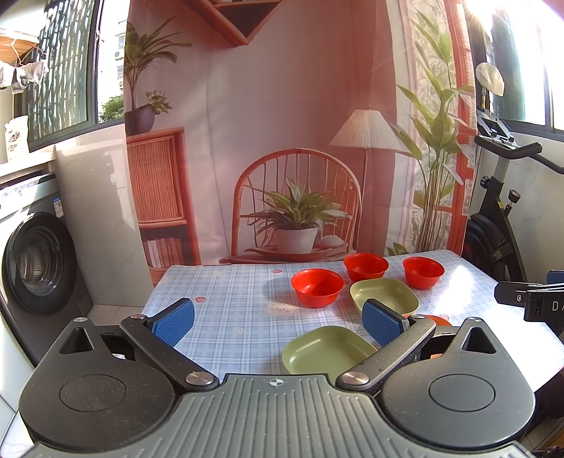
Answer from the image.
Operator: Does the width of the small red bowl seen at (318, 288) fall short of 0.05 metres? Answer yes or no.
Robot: No
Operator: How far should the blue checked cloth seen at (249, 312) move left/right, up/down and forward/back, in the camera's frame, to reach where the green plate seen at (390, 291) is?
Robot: Right 0.346 metres; up 0.035 metres; forward 0.021 metres
